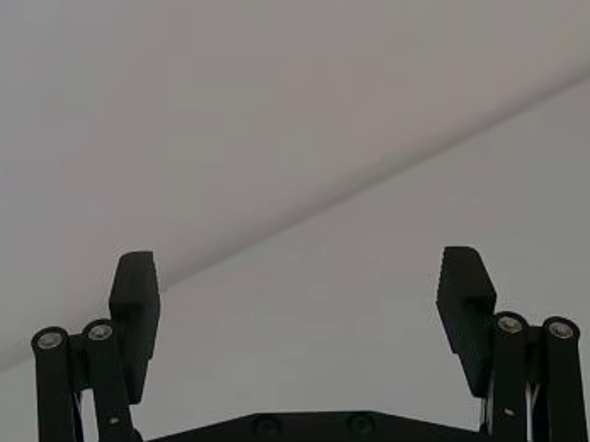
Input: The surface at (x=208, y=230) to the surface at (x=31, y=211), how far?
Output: About 4.2 inches apart.
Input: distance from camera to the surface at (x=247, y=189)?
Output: The camera is 16.7 inches from the surface at (x=247, y=189).
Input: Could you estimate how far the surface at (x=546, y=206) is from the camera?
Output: Close to 14.3 inches.
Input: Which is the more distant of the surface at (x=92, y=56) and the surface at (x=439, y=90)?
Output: The surface at (x=439, y=90), it's more distant.
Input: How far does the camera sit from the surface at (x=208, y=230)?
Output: The surface at (x=208, y=230) sits about 16.6 inches away.
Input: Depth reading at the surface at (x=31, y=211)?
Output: It's 14.3 inches away.
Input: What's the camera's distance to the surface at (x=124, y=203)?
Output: Approximately 15.4 inches.
